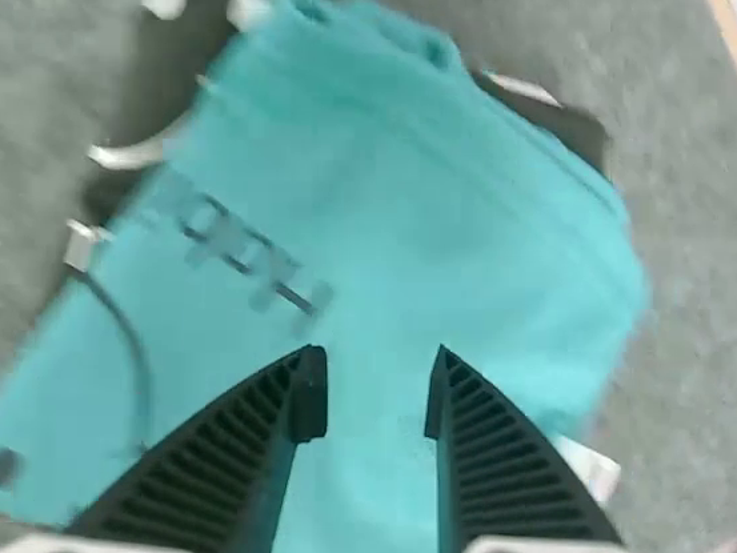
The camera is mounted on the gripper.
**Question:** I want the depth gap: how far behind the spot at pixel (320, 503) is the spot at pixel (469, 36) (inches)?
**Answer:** 2.0 in

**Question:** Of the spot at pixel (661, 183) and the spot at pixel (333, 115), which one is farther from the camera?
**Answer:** the spot at pixel (661, 183)

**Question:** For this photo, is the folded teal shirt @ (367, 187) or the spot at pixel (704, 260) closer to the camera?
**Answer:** the folded teal shirt @ (367, 187)

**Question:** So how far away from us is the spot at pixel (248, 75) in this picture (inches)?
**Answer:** 6.3 in

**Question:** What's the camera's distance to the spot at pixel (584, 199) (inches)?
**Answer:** 6.3 in

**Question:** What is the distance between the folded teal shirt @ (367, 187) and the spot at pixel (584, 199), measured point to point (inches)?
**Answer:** 2.3 in

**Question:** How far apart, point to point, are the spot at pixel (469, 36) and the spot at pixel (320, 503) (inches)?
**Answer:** 6.5 in

